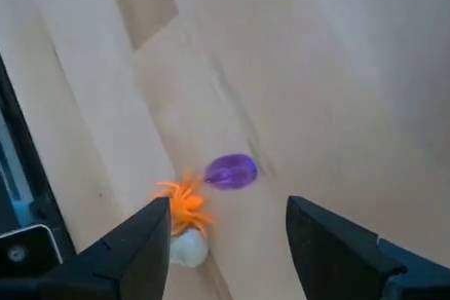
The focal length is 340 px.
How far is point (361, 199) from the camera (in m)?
0.119
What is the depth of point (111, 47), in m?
0.174
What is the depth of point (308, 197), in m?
0.129
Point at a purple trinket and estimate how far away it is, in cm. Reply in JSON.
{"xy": [230, 174], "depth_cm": 14.4}
